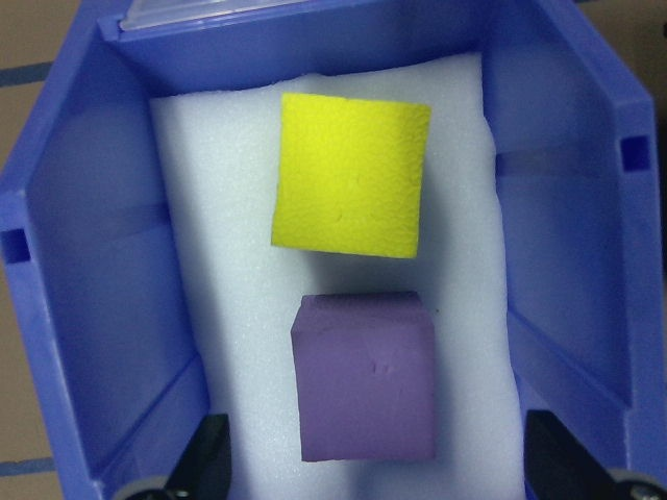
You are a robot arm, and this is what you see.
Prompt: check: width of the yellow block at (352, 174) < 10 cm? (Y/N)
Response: Y.

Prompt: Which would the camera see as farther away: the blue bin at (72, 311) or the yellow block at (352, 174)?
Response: The yellow block.

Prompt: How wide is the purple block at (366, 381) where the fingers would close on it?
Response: 5.9 cm.

